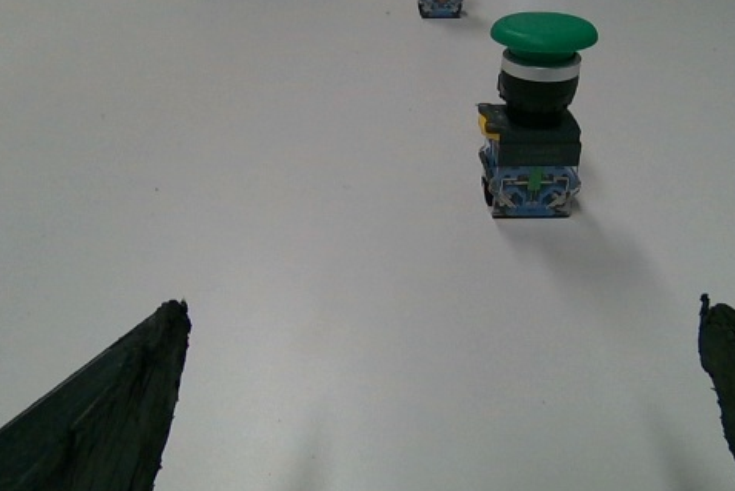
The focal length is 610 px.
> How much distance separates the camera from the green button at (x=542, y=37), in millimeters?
About 213 millimeters.
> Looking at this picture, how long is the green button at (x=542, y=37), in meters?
It's 0.036 meters long.
